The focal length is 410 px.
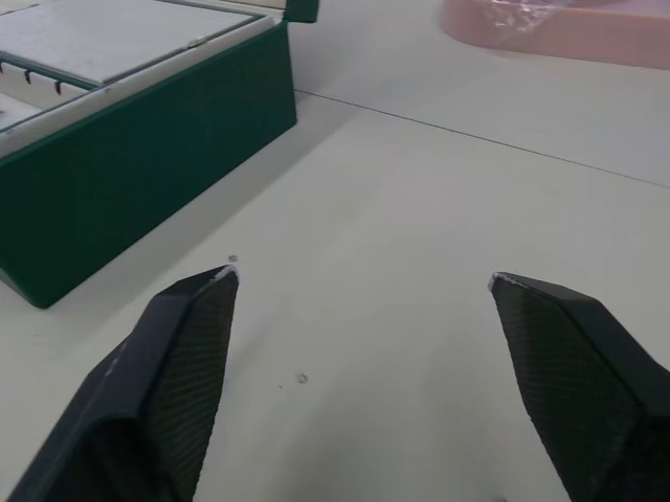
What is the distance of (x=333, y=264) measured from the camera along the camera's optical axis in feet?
0.556

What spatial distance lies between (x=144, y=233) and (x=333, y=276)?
9.1 cm

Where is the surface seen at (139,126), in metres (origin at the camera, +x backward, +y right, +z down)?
(-0.165, -0.078, -0.051)

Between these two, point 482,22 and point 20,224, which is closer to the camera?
point 20,224

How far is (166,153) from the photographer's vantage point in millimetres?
181

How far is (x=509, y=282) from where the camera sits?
95 millimetres

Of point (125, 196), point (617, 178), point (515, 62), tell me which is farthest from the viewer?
point (515, 62)

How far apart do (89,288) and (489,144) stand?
204 millimetres

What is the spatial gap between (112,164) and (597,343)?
6.60 inches

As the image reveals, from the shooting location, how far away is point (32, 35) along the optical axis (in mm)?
206

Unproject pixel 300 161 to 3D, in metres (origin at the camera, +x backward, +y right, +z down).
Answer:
(-0.224, -0.018, -0.049)

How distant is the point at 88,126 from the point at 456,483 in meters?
0.163

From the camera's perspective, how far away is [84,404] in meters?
0.058

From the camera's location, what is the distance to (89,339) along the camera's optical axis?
0.149 m

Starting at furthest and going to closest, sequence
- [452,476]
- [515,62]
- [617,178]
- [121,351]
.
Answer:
1. [515,62]
2. [617,178]
3. [452,476]
4. [121,351]

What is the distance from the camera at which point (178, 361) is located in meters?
0.064

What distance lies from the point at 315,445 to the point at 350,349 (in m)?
0.034

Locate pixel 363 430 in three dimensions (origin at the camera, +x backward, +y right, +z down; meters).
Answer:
(-0.119, 0.009, 0.052)

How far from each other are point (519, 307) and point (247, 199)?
0.147 metres

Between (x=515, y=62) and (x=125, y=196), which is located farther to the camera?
(x=515, y=62)

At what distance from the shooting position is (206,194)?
0.681 feet

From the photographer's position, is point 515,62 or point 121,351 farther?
point 515,62

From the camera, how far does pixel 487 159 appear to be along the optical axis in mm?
208
